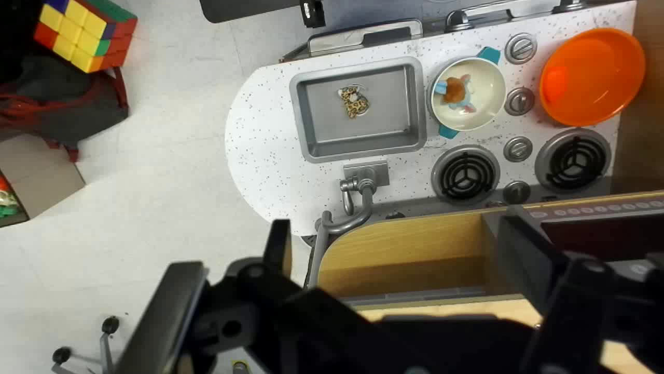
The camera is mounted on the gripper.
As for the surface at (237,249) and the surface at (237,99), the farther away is the surface at (237,249).
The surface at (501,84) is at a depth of 26 inches.
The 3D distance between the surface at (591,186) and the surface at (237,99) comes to 29 inches.
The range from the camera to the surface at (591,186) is 30 inches.
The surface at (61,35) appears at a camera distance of 45 inches.
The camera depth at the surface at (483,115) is 28 inches.
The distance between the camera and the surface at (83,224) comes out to 64 inches.
